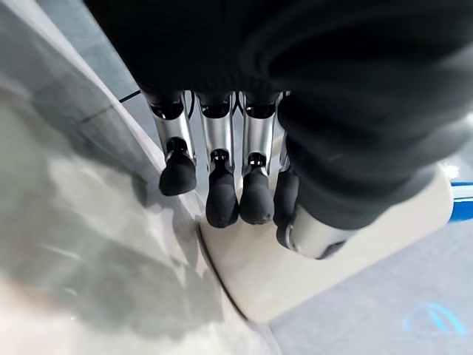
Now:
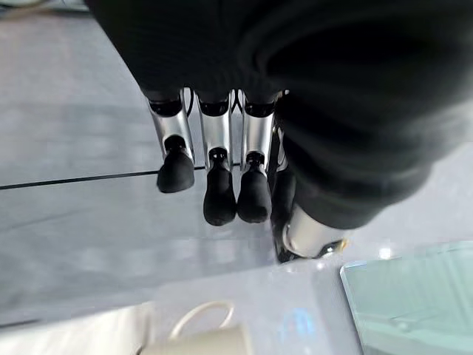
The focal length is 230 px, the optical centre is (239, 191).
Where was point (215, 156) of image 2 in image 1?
on the gripper
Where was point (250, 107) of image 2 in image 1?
on the gripper
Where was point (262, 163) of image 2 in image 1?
on the gripper
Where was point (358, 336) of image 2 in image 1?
out of view
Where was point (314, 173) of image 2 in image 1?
on the gripper
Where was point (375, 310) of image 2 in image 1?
out of view
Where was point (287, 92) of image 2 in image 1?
on the gripper
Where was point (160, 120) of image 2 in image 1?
on the gripper
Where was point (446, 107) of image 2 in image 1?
on the gripper
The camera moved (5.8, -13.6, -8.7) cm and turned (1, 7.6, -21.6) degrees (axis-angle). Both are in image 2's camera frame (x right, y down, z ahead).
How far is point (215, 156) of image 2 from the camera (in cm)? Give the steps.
In image 1: it moves with the camera, so can't triangulate
Depth ≈ 13.7 cm
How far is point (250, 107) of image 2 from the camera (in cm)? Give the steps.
In image 1: it moves with the camera, so can't triangulate
Depth ≈ 10.8 cm
